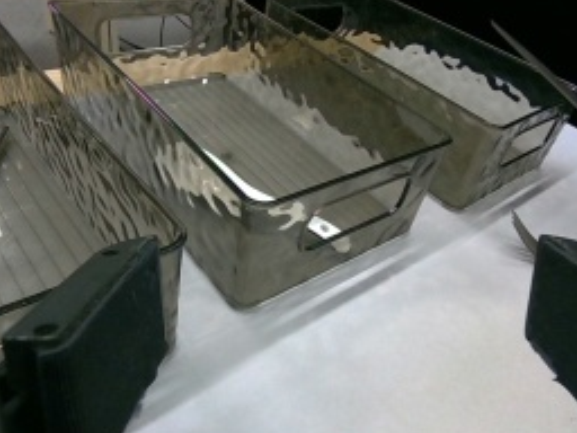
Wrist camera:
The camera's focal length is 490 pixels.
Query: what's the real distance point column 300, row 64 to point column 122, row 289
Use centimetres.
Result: approx 34.0 cm
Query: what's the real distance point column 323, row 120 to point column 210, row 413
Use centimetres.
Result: approx 24.4 cm
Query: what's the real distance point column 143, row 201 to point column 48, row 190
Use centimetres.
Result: approx 13.0 cm
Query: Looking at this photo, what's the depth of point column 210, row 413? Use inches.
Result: Point column 210, row 413 sits about 8.7 in away.
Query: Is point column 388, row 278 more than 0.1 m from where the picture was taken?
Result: Yes
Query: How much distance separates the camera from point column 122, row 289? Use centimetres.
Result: It's 8.0 cm away.
